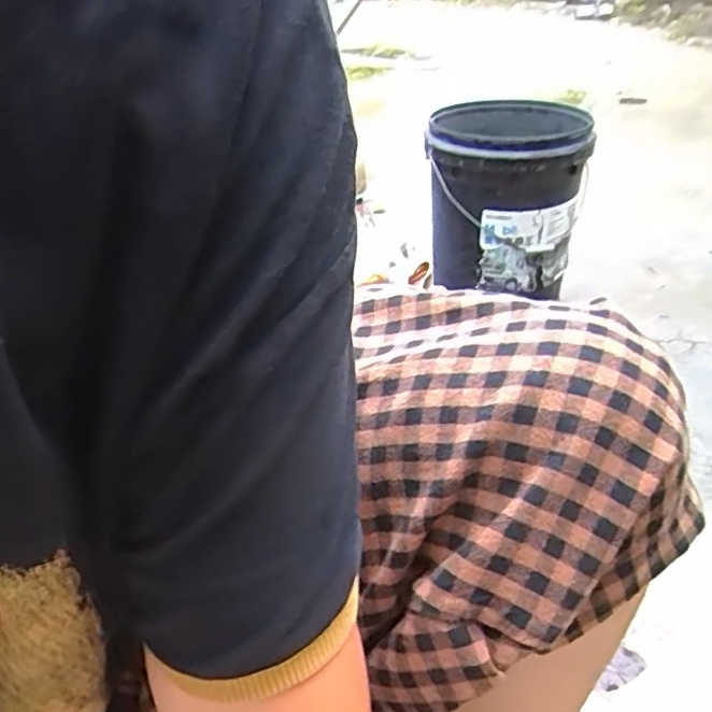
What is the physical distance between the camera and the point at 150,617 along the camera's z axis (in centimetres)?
22.5

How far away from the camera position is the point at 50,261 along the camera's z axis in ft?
0.534

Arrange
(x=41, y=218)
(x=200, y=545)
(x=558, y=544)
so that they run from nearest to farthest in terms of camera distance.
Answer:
(x=41, y=218) < (x=200, y=545) < (x=558, y=544)

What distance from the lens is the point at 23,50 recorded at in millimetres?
148

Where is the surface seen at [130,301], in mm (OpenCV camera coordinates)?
(-59, -14, 172)

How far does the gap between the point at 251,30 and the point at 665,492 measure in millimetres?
241

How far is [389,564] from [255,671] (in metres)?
0.082

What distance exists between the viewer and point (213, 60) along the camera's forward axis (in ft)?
0.525

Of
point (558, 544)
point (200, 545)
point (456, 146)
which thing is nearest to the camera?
point (200, 545)

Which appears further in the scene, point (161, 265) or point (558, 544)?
point (558, 544)

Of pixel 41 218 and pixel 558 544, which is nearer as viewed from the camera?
pixel 41 218

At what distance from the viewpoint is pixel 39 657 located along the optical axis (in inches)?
8.17

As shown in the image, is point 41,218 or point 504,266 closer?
point 41,218

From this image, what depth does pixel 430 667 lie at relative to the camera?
10.98 inches

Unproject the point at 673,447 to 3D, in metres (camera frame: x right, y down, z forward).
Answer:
(0.130, 0.038, 0.268)

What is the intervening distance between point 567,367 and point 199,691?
0.188 metres

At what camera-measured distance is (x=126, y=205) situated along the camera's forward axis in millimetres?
162

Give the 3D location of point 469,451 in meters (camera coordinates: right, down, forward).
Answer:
(0.047, 0.040, 0.274)

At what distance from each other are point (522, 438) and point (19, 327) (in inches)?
7.49

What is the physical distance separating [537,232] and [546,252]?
55 millimetres

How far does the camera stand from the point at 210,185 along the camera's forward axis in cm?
16.7

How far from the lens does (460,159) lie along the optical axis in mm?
1233

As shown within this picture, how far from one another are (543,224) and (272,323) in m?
1.161
